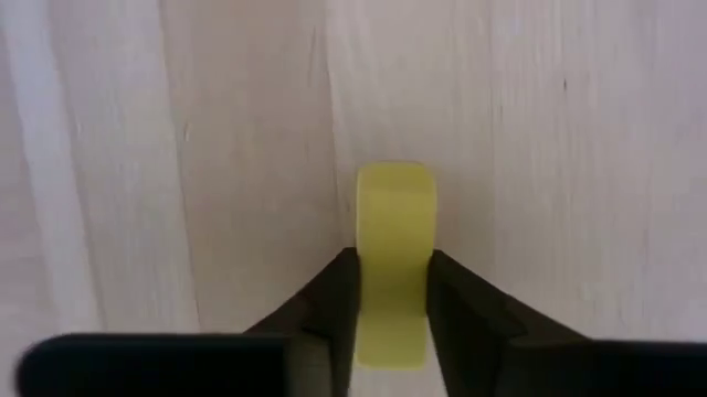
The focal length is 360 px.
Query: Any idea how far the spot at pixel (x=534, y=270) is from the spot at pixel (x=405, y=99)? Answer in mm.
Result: 60
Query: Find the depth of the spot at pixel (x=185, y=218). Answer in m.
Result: 0.101
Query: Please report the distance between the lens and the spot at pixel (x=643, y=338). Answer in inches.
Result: 4.1
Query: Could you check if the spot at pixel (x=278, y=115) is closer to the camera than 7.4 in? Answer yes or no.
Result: Yes.
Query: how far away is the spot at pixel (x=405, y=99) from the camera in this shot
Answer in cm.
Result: 9.6
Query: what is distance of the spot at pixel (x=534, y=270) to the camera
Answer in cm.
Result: 10.2
